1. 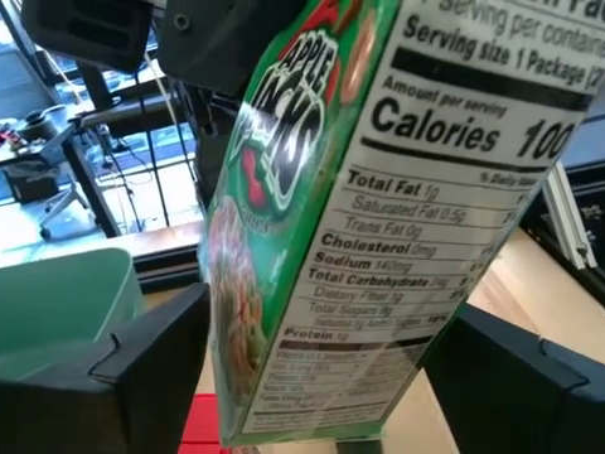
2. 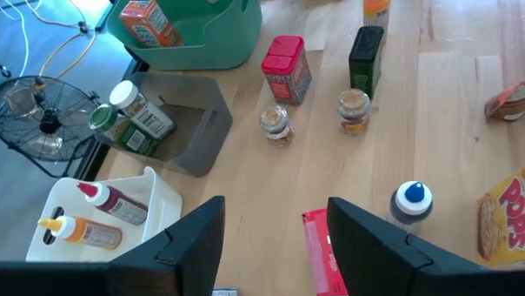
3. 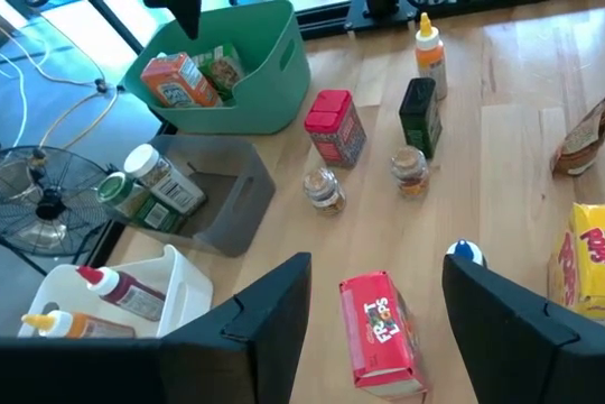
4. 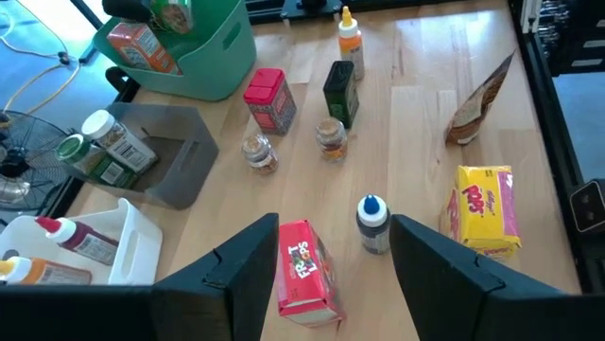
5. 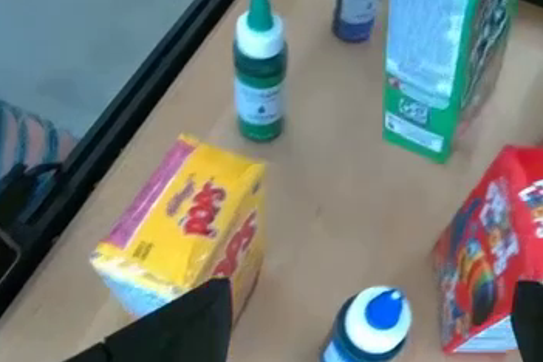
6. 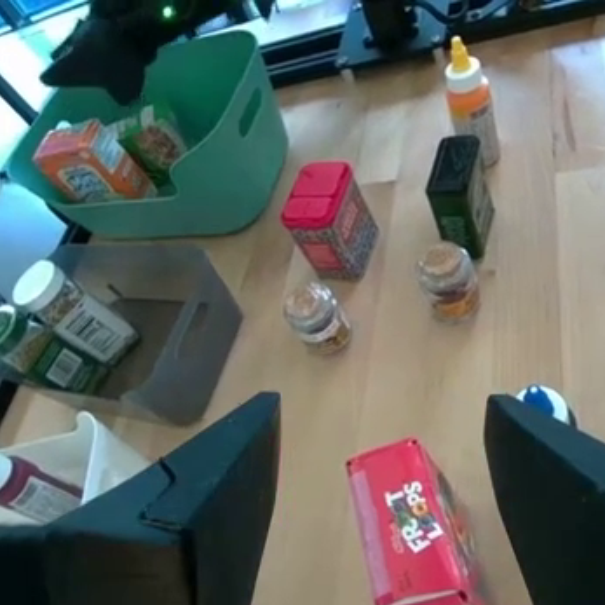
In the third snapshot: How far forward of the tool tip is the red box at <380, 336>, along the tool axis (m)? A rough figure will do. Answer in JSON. {"result_m": 0.10}
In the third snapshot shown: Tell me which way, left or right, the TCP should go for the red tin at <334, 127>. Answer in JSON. {"result": "left"}
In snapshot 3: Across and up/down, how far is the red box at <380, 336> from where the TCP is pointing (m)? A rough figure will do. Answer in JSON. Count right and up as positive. {"right_m": 0.01, "up_m": -0.11}
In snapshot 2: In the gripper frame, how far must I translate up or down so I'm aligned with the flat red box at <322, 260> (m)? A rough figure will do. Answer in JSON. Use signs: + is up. {"up_m": -0.09}
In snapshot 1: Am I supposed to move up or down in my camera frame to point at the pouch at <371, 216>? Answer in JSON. {"result": "up"}
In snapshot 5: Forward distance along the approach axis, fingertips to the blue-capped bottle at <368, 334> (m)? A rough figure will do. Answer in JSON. {"result_m": 0.09}
